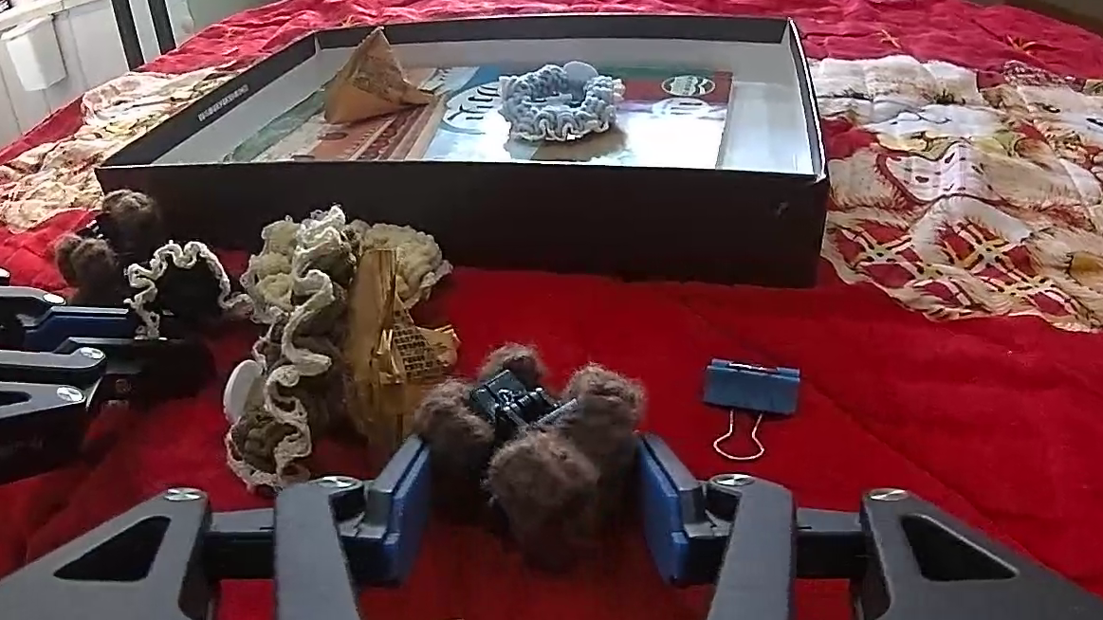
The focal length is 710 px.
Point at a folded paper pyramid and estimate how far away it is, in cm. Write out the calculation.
Location: (376, 81)
Edges: (329, 123), (401, 66)
Size in pixels = sqrt((401 - 329)^2 + (123 - 66)^2) = 92 px
Actual size: about 5.1 cm
Distance from the camera = focal length * actual size / size in pixels = 710 * 5.1 / 92 = 39.4 cm
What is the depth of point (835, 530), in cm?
8.6
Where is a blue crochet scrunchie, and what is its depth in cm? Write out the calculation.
Location: (560, 104)
Edges: (499, 112), (621, 94)
Size in pixels = sqrt((621 - 499)^2 + (112 - 94)^2) = 123 px
Actual size: about 6.0 cm
Distance from the camera = focal length * actual size / size in pixels = 710 * 6.0 / 123 = 34.6 cm
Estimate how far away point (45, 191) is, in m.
0.393
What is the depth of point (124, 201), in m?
0.258
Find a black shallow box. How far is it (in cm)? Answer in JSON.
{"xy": [466, 223], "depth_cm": 24.8}
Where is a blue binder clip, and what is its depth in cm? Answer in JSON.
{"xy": [755, 389], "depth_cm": 18.1}
